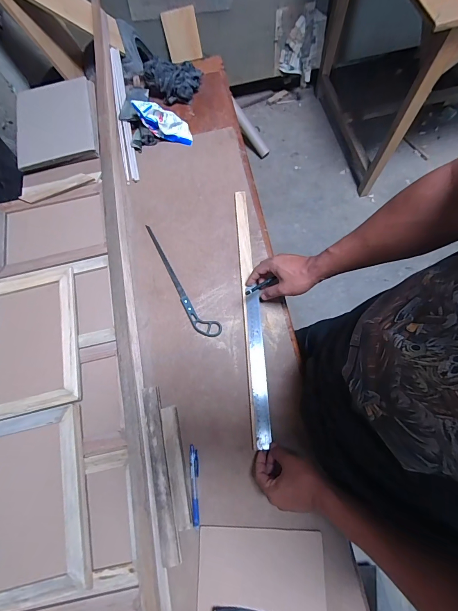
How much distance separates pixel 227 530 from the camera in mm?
528

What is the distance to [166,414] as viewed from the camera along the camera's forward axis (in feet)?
1.91

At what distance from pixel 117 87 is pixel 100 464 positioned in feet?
3.26

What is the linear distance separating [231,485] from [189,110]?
0.94 m

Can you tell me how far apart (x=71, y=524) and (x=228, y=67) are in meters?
1.94

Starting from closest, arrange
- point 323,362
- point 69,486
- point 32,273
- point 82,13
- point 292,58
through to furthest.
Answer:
1. point 323,362
2. point 69,486
3. point 32,273
4. point 82,13
5. point 292,58

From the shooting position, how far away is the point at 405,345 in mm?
285

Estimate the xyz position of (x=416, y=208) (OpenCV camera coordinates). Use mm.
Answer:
(242, -125, 387)

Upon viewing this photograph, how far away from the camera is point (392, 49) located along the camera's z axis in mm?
1691

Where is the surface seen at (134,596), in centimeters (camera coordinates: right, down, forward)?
(-15.6, 47.8, 49.4)

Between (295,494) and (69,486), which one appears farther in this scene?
(69,486)

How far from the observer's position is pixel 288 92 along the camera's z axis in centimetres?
181.8

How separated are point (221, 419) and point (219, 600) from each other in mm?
280

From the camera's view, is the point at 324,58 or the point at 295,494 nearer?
the point at 295,494

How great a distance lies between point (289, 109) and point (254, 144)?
1.082ft

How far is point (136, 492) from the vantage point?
0.53 meters

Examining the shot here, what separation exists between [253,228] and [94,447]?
1.879 feet

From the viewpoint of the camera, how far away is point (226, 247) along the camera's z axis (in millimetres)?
705

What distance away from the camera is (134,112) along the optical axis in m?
0.82

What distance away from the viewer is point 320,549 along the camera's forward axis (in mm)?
506

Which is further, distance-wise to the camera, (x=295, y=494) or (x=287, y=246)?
(x=287, y=246)

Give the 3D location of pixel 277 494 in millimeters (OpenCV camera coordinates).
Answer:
(76, 300, 476)

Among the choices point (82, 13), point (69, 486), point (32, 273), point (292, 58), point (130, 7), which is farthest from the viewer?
point (292, 58)
